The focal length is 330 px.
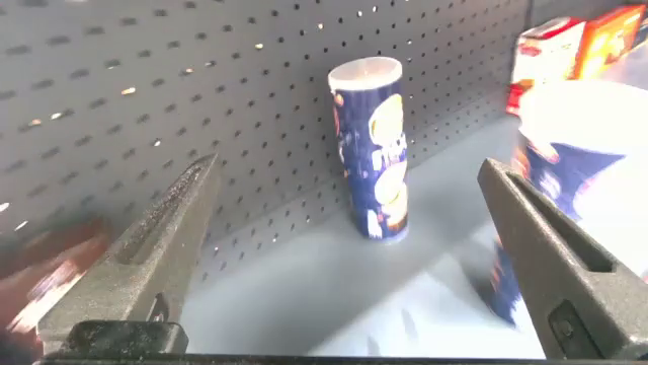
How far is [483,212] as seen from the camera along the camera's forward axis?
1.442ft

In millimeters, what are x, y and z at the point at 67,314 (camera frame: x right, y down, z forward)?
(-49, 25, 63)

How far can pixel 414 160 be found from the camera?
1.740ft

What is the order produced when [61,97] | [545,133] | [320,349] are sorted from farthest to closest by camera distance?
[320,349] → [61,97] → [545,133]

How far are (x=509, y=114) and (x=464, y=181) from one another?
0.24m

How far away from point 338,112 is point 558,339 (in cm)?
27.3

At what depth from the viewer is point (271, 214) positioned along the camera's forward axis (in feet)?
1.35

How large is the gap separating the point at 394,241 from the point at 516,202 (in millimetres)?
328

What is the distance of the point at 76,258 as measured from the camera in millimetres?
258

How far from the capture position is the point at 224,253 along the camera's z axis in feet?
1.29

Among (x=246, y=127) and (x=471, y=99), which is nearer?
(x=246, y=127)

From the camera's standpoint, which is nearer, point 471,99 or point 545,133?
point 545,133

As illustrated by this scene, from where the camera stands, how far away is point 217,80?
0.31m

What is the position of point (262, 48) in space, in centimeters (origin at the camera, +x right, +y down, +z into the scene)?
(-5.9, -13.5, 32.4)

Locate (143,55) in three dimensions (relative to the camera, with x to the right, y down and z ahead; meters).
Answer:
(-0.147, -0.107, 0.270)

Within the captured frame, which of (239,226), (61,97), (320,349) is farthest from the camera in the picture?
(239,226)

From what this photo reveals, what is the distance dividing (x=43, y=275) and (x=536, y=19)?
744 mm

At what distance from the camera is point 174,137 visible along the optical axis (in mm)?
312

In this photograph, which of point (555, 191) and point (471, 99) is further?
point (471, 99)

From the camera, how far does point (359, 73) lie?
0.32 meters

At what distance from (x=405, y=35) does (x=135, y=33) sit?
305 millimetres

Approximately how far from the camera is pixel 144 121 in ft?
0.95

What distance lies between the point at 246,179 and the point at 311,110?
109mm
